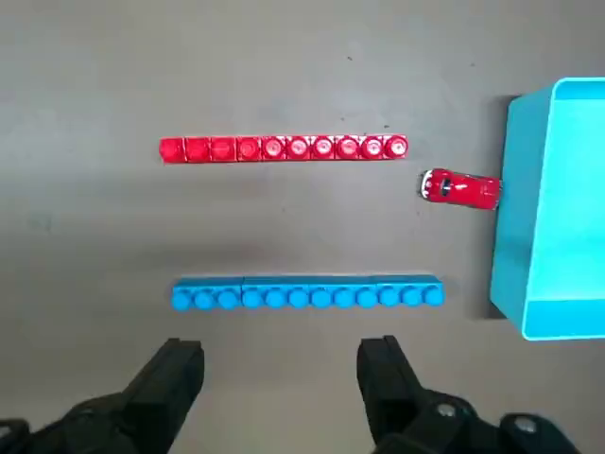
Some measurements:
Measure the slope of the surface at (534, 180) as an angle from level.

81°.

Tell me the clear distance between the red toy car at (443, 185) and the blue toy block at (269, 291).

10.5 centimetres.

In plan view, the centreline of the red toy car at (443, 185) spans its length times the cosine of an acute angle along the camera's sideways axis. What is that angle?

8°.

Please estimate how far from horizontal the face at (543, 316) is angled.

85°.

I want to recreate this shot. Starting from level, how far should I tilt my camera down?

79°.

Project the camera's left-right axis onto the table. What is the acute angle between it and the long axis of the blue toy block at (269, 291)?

0°.

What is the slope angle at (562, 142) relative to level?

1°.

